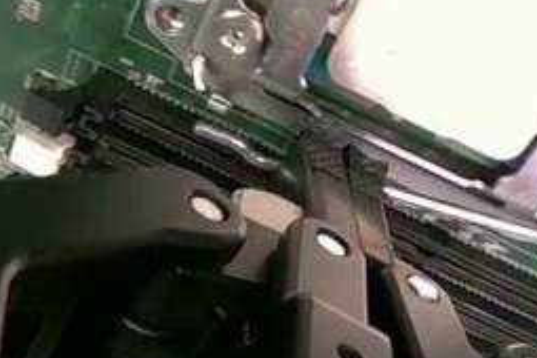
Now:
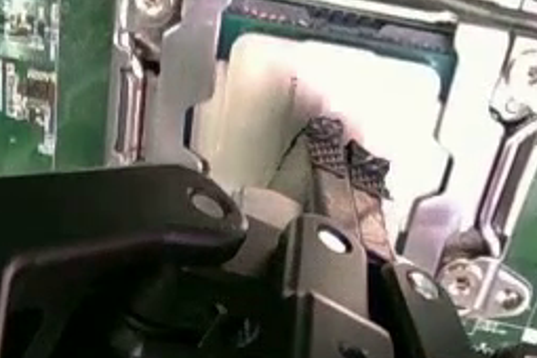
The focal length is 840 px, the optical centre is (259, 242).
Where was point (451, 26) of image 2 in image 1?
out of view
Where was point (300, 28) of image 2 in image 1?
out of view
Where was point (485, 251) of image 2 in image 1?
out of view
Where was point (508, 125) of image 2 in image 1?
out of view
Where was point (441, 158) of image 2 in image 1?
out of view
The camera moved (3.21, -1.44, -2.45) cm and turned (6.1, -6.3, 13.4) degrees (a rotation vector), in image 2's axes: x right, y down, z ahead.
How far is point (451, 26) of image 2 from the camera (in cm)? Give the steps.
Same point in image 1: out of view, so can't triangulate
Depth ≈ 14.7 cm
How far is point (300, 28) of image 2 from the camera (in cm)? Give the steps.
Same point in image 1: out of view, so can't triangulate
Depth ≈ 14.9 cm
